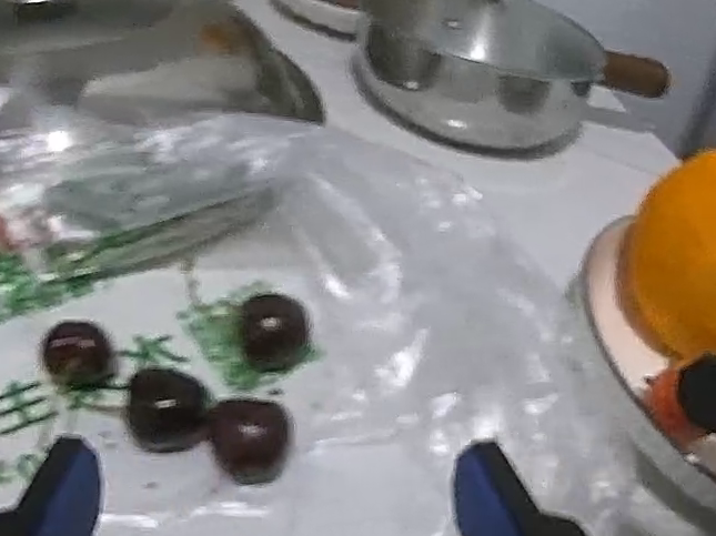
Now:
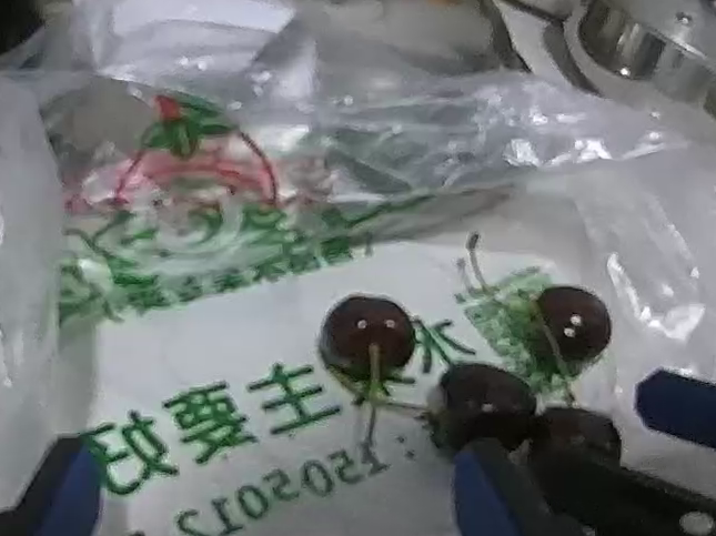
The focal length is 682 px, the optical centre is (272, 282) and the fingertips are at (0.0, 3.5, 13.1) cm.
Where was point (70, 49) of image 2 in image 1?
out of view
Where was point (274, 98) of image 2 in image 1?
out of view
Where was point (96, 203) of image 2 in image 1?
out of view
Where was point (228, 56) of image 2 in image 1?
out of view
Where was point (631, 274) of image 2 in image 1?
[340, 278]
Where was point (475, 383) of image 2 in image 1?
[155, 385]
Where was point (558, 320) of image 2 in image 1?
[253, 324]
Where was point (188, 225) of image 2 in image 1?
out of view
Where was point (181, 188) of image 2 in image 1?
out of view
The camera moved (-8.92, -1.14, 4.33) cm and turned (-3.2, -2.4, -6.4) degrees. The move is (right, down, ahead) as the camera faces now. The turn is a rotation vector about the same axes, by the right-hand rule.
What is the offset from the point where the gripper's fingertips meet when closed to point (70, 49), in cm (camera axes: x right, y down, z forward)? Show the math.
Same point in image 1: out of view, so can't triangulate
Estimated depth ≈ 17.4 cm
Right of the camera ≈ -5.6 cm
Down from the camera ≈ -6.4 cm
Offset = (right, down, depth) - fingertips = (-5.6, -6.4, 17.4) - (0.0, 3.5, 13.1) = (-5.6, -9.9, 4.3) cm
Between the fingers? no
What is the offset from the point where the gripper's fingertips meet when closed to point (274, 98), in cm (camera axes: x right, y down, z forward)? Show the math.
Same point in image 1: out of view, so can't triangulate
Estimated depth ≈ 19.9 cm
Right of the camera = (x - centre x) × depth / focal length = (274 - 272) × 19.9 / 682 = 0.1 cm
Down from the camera = (y - centre y) × depth / focal length = (98 - 282) × 19.9 / 682 = -5.4 cm
Offset = (right, down, depth) - fingertips = (0.1, -5.4, 19.9) - (0.0, 3.5, 13.1) = (0.1, -8.9, 6.8) cm
Between the fingers? no
